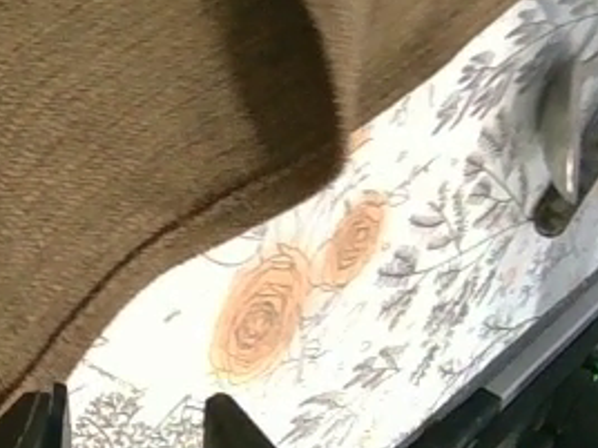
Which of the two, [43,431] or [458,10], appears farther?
[458,10]

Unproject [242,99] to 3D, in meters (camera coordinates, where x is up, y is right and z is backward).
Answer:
(0.026, -0.012, -0.201)

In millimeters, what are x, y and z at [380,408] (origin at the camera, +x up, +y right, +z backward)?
(-67, 28, -349)

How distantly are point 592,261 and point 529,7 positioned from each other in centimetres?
20.7

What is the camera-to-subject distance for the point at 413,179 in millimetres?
297

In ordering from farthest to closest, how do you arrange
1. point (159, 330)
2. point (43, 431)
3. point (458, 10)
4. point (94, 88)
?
point (458, 10) → point (159, 330) → point (94, 88) → point (43, 431)

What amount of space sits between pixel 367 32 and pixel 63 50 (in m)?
0.096

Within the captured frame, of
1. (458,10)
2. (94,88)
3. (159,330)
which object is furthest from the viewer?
(458,10)

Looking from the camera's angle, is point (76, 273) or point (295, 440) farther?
point (295, 440)

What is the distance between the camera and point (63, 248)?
0.570 feet

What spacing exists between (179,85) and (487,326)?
0.251 m

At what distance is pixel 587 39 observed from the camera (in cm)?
36.6

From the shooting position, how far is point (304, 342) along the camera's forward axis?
0.923ft

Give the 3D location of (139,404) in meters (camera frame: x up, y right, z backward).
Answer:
(-0.043, -0.038, -0.224)

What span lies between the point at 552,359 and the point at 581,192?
118 mm

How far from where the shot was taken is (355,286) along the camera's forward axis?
29.3 cm

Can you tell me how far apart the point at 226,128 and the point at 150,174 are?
0.022m

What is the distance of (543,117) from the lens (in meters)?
0.353

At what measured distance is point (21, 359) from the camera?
174mm

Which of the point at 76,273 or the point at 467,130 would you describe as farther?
the point at 467,130

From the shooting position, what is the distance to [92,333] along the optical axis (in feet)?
0.625

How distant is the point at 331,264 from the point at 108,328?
0.087 metres

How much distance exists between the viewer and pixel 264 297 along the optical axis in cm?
25.3
